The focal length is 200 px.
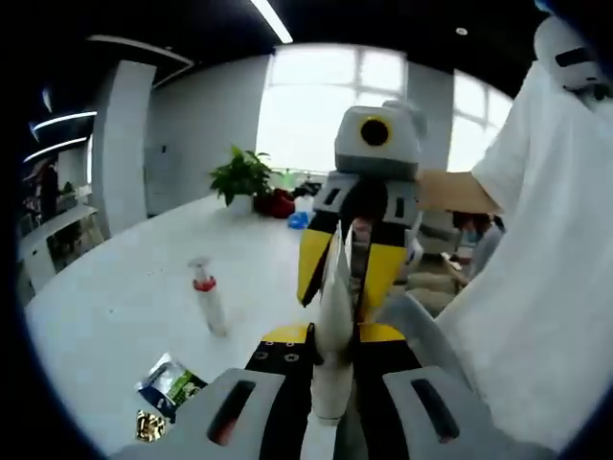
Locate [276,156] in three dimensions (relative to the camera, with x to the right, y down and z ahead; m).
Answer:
(-0.603, -0.955, 2.254)

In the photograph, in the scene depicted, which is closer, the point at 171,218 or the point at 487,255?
the point at 487,255

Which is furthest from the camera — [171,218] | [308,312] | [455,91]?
[455,91]

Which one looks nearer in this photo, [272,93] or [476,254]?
[476,254]

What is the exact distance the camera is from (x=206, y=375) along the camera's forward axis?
248 mm

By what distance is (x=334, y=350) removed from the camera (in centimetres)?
9.4

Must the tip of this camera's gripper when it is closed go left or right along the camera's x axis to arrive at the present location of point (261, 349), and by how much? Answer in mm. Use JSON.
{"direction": "left", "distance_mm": 28}

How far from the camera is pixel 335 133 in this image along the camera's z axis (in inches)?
83.81

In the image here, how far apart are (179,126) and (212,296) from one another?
314.6cm

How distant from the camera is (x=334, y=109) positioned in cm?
201.0

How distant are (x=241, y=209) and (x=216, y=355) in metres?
0.814

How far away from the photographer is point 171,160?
2242 mm

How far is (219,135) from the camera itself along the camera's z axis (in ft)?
7.008

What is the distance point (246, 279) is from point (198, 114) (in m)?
2.805

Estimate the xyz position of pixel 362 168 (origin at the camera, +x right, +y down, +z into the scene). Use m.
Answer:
(0.033, -0.061, 0.174)

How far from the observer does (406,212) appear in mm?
148

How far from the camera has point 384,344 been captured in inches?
3.19

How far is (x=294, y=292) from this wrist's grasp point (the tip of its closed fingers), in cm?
41.4

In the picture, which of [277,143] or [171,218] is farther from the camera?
[277,143]

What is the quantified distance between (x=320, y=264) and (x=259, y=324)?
35.0 cm

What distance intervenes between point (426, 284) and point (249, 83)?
2823mm

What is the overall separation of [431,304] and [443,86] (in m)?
2.491

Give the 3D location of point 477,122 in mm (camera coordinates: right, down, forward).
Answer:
(1964, -1483, 1767)

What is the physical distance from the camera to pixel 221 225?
0.892m

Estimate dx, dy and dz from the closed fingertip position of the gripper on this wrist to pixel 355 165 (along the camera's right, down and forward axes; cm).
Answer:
(2.9, -11.4, 4.9)

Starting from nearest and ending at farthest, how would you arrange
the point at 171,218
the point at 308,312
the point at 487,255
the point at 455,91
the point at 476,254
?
the point at 308,312
the point at 487,255
the point at 476,254
the point at 171,218
the point at 455,91

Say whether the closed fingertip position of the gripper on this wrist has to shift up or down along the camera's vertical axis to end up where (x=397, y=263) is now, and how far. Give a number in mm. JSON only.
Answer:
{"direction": "up", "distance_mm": 33}
